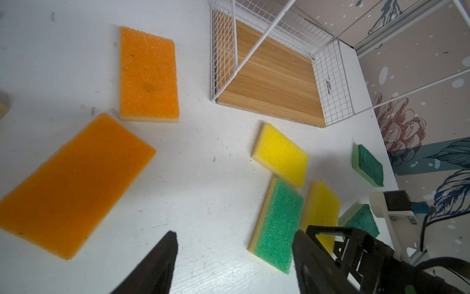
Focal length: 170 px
### depth from camera for the green sponge at x=276, y=228
Measure in inches. Round it. Just the number.
10

### Need to know how long the orange foam sponge at x=149, y=88 is before moving on. Measure in inches. Round it. Just the number.
5

### If I drew a straight line from the green sponge at x=276, y=228 to the orange foam sponge at x=149, y=88, how long would it be? Measure in inches. Round it. Just the number.
10

### What's nearer the camera in this picture, the orange foam sponge at x=149, y=88 or the yellow foam sponge at x=278, y=154?
orange foam sponge

